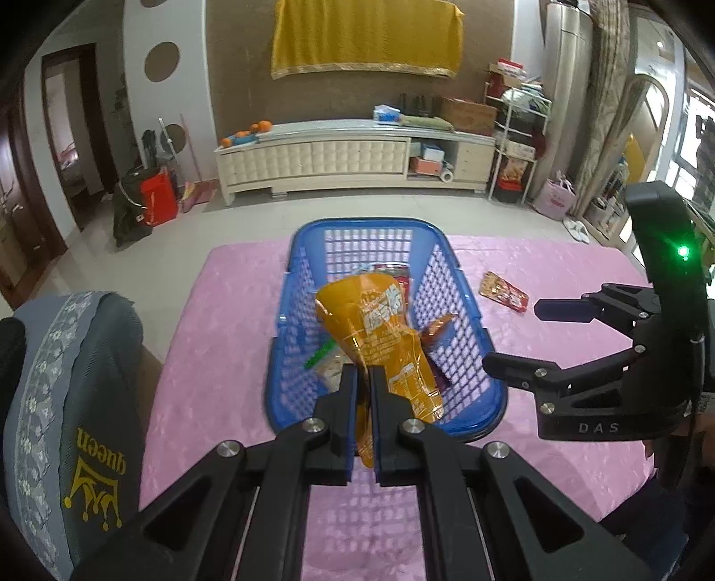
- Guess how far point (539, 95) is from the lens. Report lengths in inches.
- 40.8 in
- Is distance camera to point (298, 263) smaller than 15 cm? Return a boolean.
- false
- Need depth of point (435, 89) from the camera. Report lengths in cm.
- 134.7 cm
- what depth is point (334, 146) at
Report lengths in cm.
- 132.0 cm
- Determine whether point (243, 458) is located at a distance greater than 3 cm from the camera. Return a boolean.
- true
